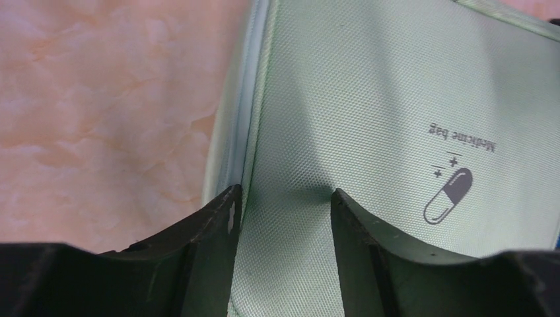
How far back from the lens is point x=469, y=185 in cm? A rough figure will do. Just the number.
18
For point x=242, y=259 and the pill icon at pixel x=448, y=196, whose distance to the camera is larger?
pill icon at pixel x=448, y=196
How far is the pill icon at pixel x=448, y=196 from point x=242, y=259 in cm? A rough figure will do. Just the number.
13
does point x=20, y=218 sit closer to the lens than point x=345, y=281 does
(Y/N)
N.
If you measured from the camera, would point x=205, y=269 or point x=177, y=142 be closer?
point x=205, y=269
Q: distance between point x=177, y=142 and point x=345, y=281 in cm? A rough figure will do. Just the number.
16
